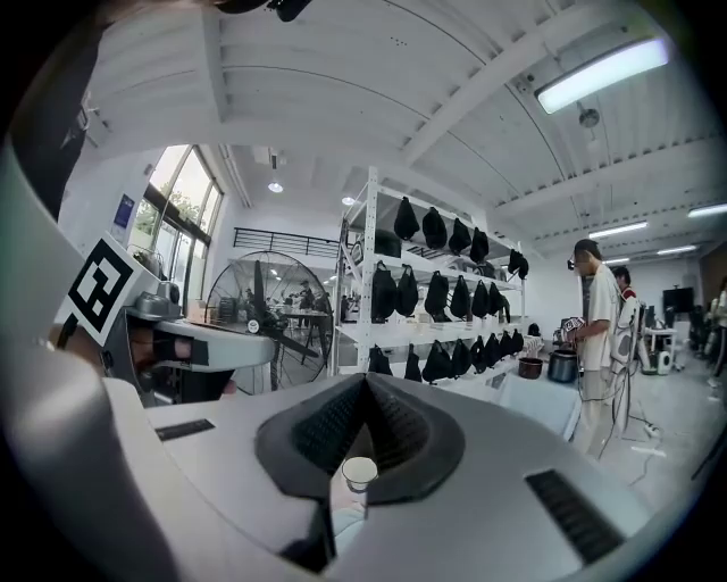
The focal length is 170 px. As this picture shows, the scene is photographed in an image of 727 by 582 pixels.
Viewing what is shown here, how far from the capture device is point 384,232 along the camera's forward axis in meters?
1.09

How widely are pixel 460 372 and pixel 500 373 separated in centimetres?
58.8

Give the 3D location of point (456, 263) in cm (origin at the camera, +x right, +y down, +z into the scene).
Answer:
(80.7, -23.4, 144.6)

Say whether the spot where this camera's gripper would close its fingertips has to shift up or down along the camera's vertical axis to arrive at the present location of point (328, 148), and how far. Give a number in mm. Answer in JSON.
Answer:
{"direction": "up", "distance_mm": 1403}

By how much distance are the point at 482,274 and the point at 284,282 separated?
170.4cm

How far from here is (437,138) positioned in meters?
1.19

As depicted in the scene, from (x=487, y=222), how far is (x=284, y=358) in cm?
307.3

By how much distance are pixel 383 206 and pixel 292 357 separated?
1058mm

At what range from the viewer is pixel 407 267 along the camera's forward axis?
0.92 m

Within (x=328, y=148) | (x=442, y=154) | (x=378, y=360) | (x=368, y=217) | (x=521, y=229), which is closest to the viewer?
(x=378, y=360)

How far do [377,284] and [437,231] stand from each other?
535mm

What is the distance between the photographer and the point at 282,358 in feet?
2.77

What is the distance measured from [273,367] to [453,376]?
1.12 meters

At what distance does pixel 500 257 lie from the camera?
5.485 feet

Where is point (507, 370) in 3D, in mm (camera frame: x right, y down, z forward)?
(1252, 725, 1195)

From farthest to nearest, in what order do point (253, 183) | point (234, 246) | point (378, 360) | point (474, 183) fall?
point (234, 246) → point (253, 183) → point (474, 183) → point (378, 360)

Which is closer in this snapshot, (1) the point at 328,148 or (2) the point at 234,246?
(1) the point at 328,148

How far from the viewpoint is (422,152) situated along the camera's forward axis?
1.40 m

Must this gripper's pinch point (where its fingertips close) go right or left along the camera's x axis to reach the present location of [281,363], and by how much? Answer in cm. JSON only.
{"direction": "left", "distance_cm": 46.4}

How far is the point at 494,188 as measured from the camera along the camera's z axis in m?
1.95

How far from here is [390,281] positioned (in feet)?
2.60

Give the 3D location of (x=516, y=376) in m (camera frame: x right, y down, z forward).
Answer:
(1.208, 0.712, 1.035)

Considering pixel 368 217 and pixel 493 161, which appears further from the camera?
pixel 493 161

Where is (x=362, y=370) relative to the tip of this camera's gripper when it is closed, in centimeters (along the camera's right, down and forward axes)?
(-1.4, 34.8, 69.4)

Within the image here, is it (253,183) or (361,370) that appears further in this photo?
(253,183)

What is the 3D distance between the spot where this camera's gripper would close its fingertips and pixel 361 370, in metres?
0.78

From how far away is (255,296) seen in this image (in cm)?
80.3
